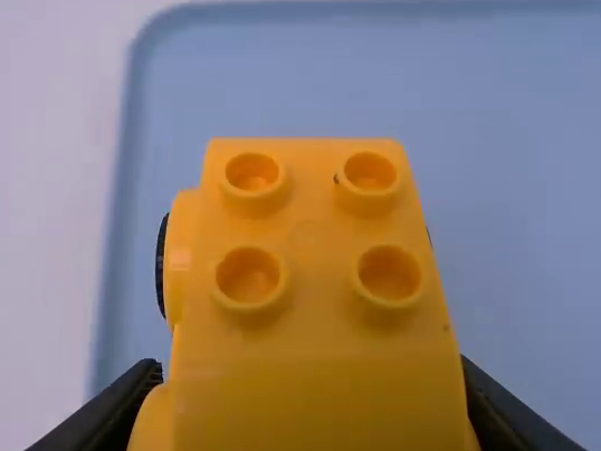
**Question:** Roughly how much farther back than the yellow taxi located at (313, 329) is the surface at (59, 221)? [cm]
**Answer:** about 12.4 centimetres

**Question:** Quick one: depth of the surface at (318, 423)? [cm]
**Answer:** about 6.3 centimetres

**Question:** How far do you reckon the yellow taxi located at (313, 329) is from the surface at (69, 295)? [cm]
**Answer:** about 14.9 centimetres

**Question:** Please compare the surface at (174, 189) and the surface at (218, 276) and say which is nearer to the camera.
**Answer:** the surface at (218, 276)

